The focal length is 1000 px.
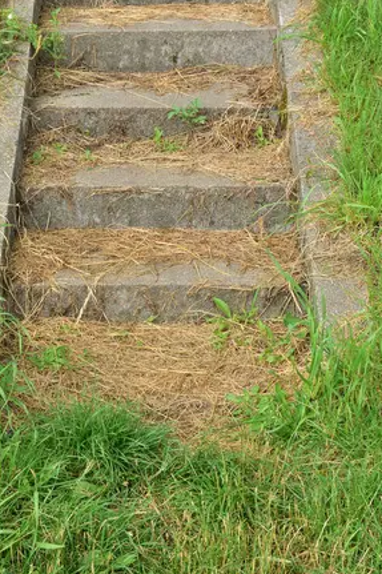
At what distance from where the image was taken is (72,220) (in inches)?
179

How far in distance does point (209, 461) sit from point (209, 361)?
2.45 ft

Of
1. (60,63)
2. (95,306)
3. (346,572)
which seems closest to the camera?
(346,572)

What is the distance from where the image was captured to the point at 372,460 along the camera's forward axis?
3193 mm

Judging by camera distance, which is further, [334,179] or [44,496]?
[334,179]

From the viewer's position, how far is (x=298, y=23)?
5.13 m

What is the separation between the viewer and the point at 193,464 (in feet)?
10.7

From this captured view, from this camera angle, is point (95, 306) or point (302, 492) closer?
point (302, 492)

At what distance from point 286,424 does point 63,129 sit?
2.19 meters

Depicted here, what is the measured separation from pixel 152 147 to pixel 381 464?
2264 millimetres

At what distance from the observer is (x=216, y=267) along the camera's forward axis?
426 centimetres

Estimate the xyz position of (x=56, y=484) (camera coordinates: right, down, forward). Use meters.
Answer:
(-0.41, 0.60, 3.08)

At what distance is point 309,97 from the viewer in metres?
4.73

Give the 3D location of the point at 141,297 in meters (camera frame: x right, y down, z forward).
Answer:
(-0.21, 0.04, 4.18)

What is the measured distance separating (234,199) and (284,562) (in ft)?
6.63

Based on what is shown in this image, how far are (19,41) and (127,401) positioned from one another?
7.50ft

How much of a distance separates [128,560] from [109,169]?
2.24 meters

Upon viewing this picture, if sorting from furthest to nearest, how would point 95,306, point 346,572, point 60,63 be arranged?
point 60,63 > point 95,306 > point 346,572

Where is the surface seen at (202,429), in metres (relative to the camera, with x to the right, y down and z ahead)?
(0.04, 0.50, 3.56)

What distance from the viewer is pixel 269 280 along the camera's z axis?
164 inches

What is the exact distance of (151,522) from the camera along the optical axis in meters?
3.05

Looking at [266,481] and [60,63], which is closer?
[266,481]

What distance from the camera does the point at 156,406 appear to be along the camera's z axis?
370 centimetres
